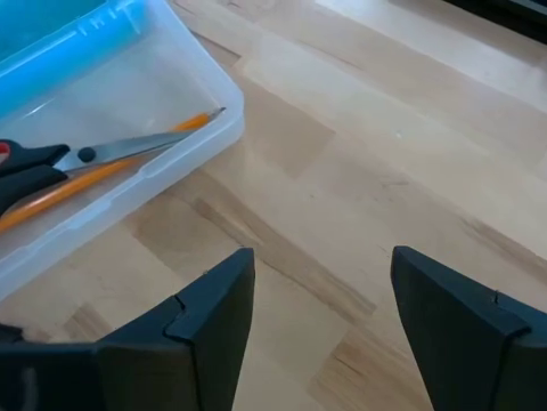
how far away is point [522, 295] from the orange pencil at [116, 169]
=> 25.1cm
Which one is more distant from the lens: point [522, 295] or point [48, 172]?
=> point [48, 172]
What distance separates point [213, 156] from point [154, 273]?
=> 8.2cm
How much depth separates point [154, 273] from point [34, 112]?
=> 5.6cm
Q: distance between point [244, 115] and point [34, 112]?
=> 15.5cm
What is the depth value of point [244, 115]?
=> 25.4cm
